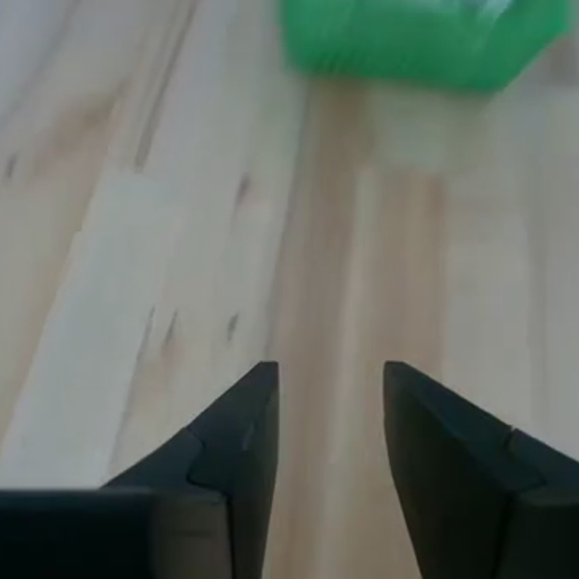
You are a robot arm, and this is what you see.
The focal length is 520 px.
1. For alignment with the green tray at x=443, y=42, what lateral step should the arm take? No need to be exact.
right 0.07 m
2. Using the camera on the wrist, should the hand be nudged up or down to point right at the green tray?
up
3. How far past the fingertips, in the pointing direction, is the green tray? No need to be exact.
0.20 m
